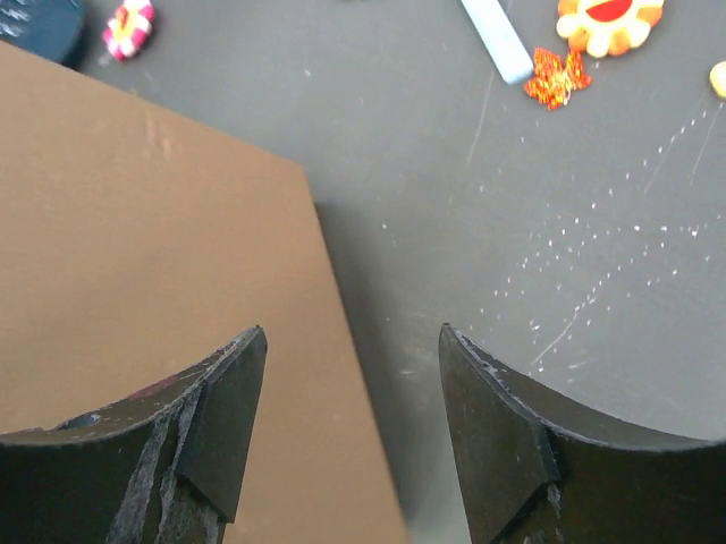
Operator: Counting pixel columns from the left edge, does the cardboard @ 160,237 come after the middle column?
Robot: no
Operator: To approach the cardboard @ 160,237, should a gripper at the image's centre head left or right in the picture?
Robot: left
